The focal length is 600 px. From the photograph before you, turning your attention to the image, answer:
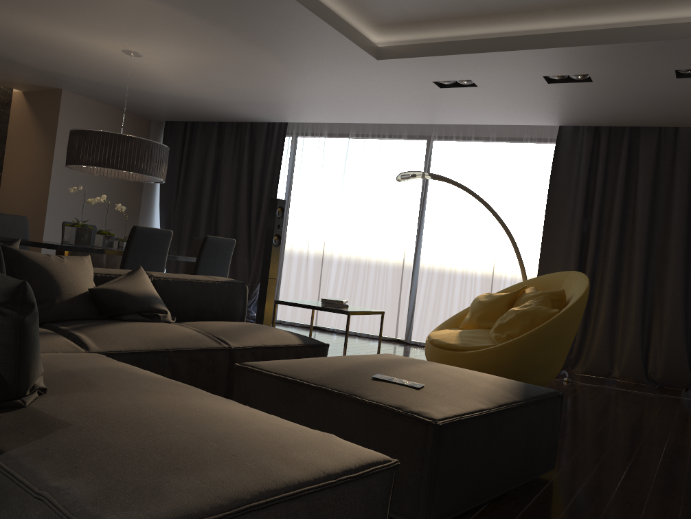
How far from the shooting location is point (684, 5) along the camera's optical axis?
3.55 m

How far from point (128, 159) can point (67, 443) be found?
13.9 feet

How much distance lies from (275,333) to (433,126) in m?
4.38

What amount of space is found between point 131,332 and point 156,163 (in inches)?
114

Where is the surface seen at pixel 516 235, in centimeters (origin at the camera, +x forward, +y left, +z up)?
(659, -191, 27)

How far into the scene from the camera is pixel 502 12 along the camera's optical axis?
404cm

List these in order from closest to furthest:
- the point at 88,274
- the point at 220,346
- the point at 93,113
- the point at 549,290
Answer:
the point at 220,346 → the point at 88,274 → the point at 549,290 → the point at 93,113

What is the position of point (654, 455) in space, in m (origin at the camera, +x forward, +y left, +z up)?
(3.15, -1.68, -1.07)

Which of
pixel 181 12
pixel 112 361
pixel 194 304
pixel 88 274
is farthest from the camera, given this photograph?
pixel 181 12

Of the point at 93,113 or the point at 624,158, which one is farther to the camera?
the point at 93,113

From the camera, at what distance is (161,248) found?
486 centimetres

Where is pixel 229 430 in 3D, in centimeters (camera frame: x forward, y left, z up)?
(150, 28, -41)

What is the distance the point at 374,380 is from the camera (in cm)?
233

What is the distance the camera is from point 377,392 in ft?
7.19

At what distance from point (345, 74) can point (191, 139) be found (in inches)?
152

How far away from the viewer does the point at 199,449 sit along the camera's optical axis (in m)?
1.35

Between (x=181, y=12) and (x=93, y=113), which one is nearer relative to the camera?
(x=181, y=12)

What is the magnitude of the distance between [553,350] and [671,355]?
2358 mm

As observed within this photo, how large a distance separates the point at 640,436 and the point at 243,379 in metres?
2.52

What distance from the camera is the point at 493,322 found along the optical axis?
4.65m

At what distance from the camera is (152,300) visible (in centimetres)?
326

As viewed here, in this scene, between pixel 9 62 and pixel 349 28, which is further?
pixel 9 62

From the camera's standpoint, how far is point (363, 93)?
579 cm
